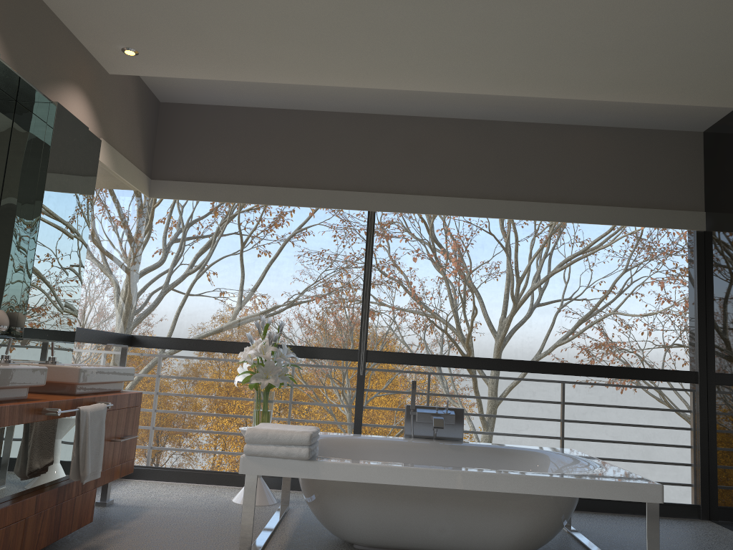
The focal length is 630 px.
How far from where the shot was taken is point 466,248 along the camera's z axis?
16.7m

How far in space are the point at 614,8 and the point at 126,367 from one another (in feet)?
11.0

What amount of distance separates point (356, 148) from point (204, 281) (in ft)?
9.99

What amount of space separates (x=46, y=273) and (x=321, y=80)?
80.7 inches

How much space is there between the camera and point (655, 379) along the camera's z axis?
15.9 feet

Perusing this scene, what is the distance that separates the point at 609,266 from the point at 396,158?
3156 mm

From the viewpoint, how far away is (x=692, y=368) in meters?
8.73

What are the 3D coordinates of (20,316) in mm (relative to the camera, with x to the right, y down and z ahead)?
(-1848, 257, 3389)

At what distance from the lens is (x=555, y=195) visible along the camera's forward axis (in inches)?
199

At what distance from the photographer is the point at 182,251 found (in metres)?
20.8

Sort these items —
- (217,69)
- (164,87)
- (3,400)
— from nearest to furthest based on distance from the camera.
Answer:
(3,400), (217,69), (164,87)

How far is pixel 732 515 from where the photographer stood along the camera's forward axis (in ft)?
14.4

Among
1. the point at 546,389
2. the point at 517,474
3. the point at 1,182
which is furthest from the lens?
the point at 546,389

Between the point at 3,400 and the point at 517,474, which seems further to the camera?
the point at 517,474

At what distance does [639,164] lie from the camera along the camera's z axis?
509cm

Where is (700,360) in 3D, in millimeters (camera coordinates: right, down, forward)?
(2552, 702, 4852)

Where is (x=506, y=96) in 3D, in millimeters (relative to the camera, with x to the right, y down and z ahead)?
(1039, -1279, 4712)

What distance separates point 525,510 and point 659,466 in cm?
405

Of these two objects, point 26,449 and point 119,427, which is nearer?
point 26,449

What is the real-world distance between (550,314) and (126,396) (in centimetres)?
451

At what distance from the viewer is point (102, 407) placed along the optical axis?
3.18m

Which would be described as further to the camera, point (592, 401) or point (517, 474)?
point (592, 401)

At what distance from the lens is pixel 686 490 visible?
21.2ft
